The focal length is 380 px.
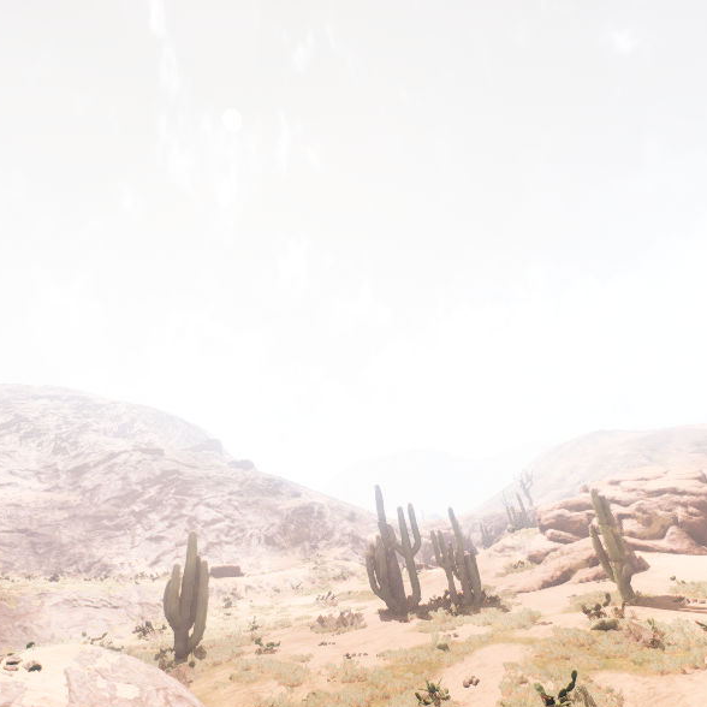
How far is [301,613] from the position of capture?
20468 mm

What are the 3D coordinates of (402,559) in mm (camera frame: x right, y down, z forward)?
(5852, 25318, 45886)

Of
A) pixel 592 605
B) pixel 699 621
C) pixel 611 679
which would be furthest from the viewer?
pixel 592 605

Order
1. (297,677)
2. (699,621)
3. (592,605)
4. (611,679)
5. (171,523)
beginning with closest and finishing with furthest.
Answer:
(611,679) < (297,677) < (699,621) < (592,605) < (171,523)

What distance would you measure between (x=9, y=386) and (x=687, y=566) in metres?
104

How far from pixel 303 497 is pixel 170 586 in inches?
1829

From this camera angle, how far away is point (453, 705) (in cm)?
707

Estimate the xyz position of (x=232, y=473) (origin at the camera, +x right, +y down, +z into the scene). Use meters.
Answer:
(-19.17, 19.27, 59.84)

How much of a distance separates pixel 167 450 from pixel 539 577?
6577cm

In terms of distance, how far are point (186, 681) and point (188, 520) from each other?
129 feet

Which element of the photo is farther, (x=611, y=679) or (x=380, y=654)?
(x=380, y=654)

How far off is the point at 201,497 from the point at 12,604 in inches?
1348

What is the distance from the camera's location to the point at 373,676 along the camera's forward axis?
338 inches

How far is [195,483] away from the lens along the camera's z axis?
51.5 meters

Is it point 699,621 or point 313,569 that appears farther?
point 313,569

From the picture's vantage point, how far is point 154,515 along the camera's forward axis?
44.0 m

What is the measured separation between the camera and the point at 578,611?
11979 mm

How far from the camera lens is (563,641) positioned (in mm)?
9126

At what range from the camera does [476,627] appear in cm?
1201

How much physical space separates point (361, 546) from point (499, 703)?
41.6 m

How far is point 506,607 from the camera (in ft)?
45.9

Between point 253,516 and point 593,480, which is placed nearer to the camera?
point 253,516

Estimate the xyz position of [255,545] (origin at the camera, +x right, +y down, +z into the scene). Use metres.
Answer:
(-11.21, 22.08, 42.83)
